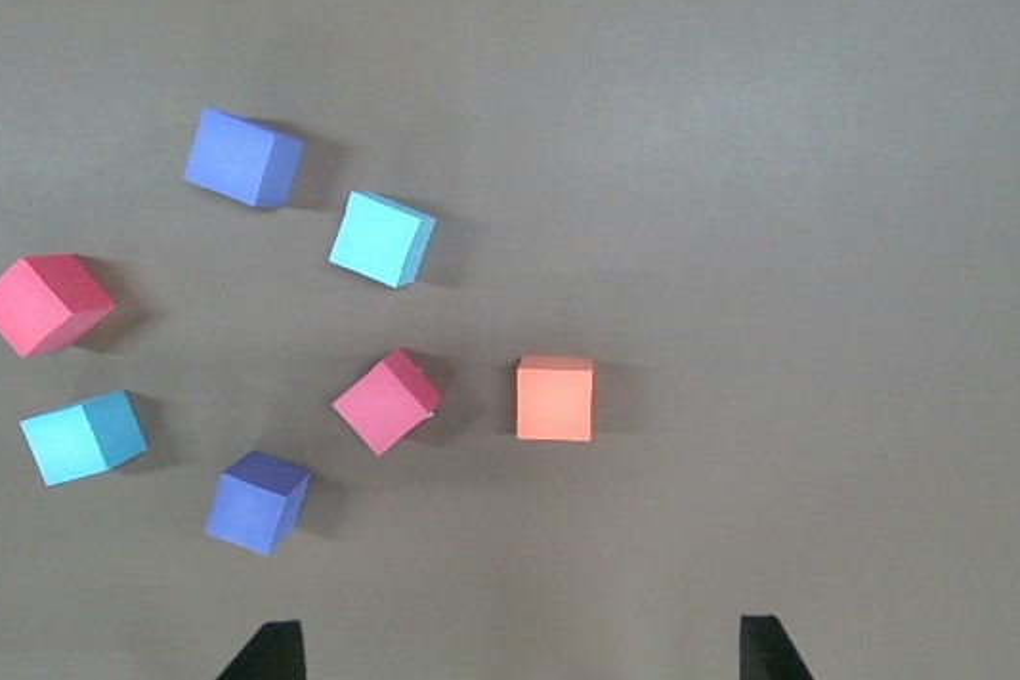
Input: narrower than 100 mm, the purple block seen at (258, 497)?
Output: Yep
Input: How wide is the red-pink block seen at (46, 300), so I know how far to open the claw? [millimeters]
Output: Roughly 84 mm
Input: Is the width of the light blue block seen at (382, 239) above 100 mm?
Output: Nope
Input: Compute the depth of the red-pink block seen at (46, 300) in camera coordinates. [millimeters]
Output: Roughly 600 mm
